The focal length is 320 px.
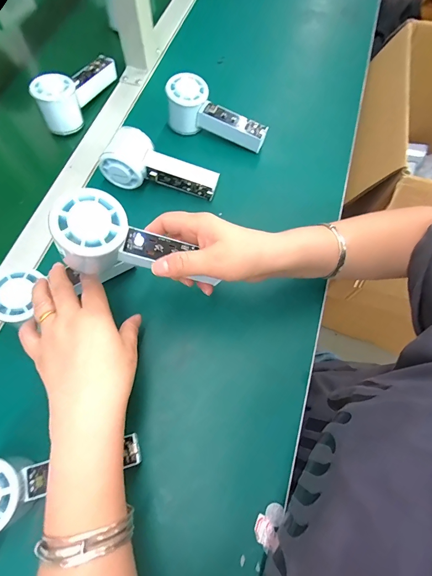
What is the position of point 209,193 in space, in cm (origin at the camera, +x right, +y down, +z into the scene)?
(-0.9, -12.6, 42.2)

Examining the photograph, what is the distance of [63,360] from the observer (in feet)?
0.842

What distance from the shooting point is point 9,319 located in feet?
1.016

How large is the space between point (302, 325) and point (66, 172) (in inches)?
15.09

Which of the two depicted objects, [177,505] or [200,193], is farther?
[200,193]

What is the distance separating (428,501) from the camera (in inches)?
7.37

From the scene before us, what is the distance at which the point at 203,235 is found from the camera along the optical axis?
0.924 feet

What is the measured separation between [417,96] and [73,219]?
3.090 ft

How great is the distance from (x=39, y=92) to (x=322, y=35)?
52.4cm

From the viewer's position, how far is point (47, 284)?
29.8 centimetres

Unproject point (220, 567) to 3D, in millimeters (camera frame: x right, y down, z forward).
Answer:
(4, 254, 288)

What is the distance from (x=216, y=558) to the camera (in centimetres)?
29.0

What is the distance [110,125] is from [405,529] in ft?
1.843

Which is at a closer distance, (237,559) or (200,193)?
(237,559)

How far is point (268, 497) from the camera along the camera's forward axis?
31.1cm

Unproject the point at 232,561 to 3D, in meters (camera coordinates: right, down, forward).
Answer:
(0.015, 0.250, 0.290)

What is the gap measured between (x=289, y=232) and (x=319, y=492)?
215 mm

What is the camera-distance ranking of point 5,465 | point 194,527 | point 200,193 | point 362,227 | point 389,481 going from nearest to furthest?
point 389,481, point 5,465, point 194,527, point 362,227, point 200,193

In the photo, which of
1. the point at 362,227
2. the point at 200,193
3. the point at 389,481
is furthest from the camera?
the point at 200,193

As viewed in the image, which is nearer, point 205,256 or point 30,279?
point 205,256

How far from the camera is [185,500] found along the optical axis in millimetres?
306

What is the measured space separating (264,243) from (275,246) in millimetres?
12

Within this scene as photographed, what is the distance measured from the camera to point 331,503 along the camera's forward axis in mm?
218
